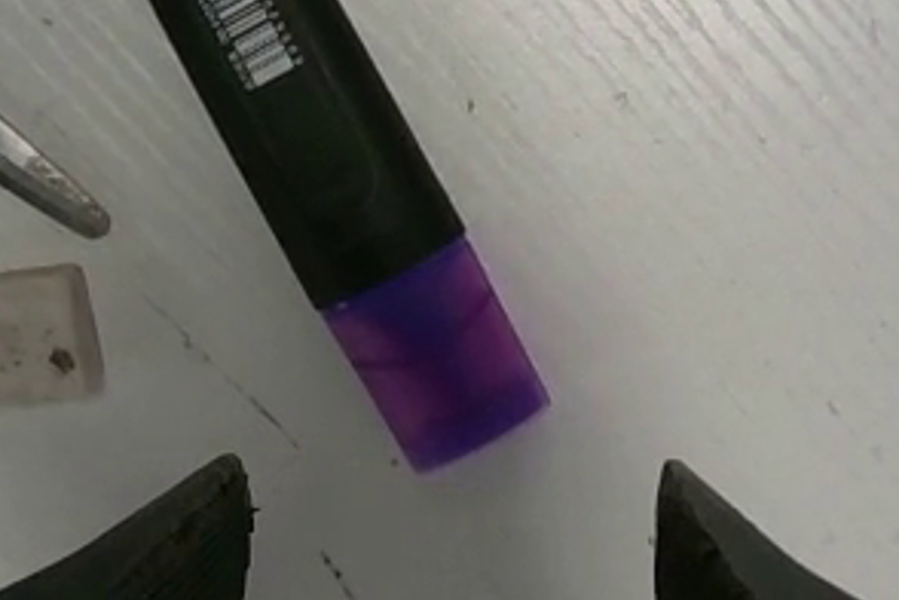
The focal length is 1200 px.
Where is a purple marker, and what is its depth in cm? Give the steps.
Position in the image: (359, 212)
Edge pixels: (248, 182), (392, 101)
Apparent size = sqrt((392 - 248)^2 + (182 - 101)^2) = 165 px
Physical size: about 2.5 cm
Depth = focal length * physical size / apparent size = 1200 * 2.5 / 165 = 18.2 cm
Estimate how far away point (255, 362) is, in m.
0.21
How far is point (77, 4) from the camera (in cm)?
18.9
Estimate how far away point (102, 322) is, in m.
0.20
